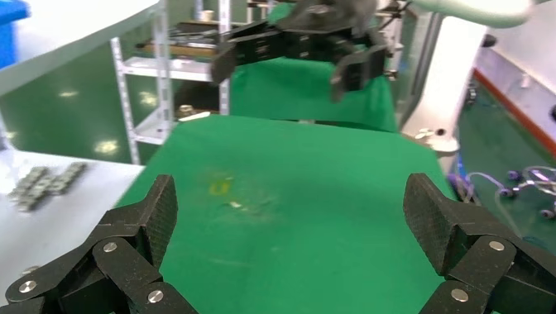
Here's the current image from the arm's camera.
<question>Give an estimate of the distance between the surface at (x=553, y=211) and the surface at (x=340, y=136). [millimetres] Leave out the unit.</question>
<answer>1943</answer>
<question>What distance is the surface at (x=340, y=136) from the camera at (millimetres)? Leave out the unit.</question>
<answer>851</answer>
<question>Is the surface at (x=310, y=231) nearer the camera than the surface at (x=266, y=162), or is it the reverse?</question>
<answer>surface at (x=310, y=231)</answer>
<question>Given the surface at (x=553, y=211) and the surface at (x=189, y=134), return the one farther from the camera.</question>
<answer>surface at (x=553, y=211)</answer>
